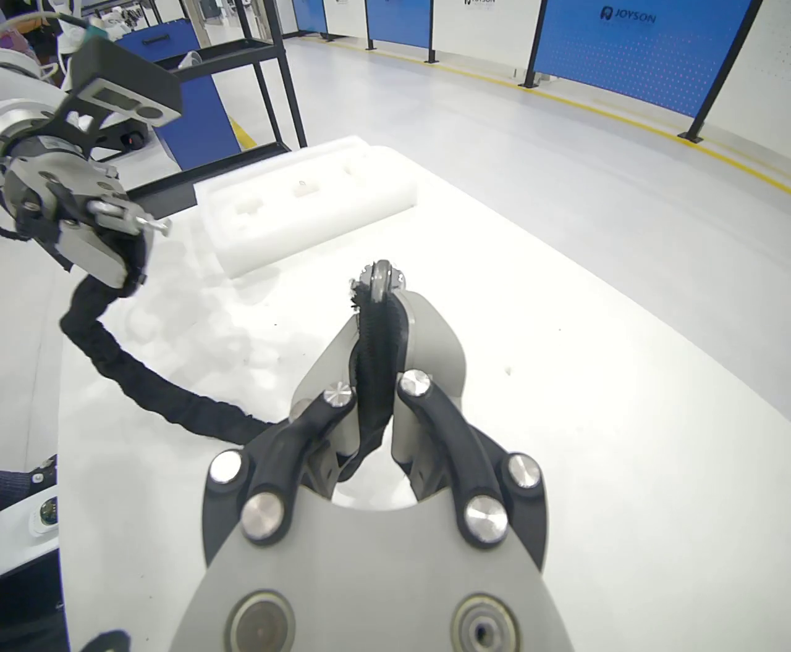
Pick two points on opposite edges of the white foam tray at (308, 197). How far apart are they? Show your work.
True span ~ 30.3 cm
Edge pixels: (210, 238), (400, 163)
Apparent span = sqrt((400 - 210)**2 + (238 - 163)**2) = 204 px
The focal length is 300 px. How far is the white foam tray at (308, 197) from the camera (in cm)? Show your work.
Distance from the camera = focal length * true span / apparent span = 300 * 30.3 / 204 = 44.6 cm
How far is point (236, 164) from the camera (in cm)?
102.9
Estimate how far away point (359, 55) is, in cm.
363.0
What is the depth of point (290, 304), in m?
0.36
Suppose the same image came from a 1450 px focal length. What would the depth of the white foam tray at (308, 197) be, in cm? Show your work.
Distance from the camera = focal length * true span / apparent span = 1450 * 30.3 / 204 = 215.4 cm
